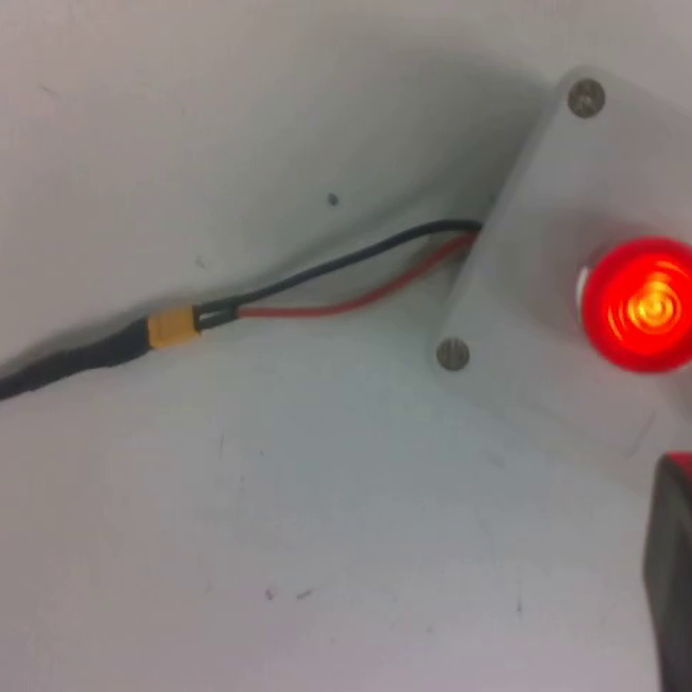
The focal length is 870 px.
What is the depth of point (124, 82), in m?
0.262
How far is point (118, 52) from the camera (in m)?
0.261
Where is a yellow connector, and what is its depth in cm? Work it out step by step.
Position in the image: (173, 327)
Edge pixels: (148, 332), (193, 322)
Apparent size = √((193 − 148)² + (332 − 322)²) = 46 px
True size ≈ 1.4 cm
Distance = focal length × true size / apparent size = 870 × 1.4 / 46 = 26.5 cm
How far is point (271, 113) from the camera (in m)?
0.255
